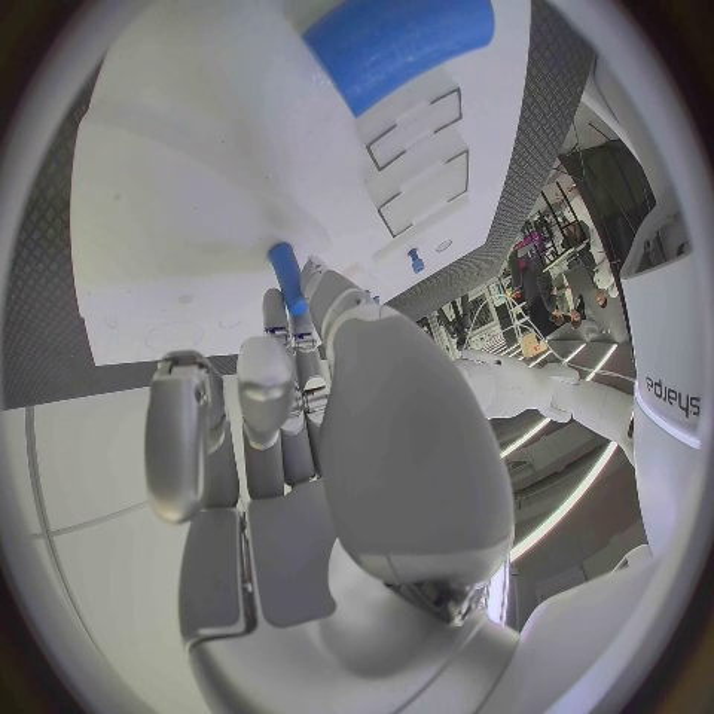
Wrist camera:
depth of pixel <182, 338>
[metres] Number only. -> 0.173
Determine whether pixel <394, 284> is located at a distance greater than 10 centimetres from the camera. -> yes
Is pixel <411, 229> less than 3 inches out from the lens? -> no
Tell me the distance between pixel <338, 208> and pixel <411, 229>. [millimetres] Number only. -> 80
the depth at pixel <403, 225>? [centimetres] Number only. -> 13.7
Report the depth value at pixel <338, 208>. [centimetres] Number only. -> 12.5
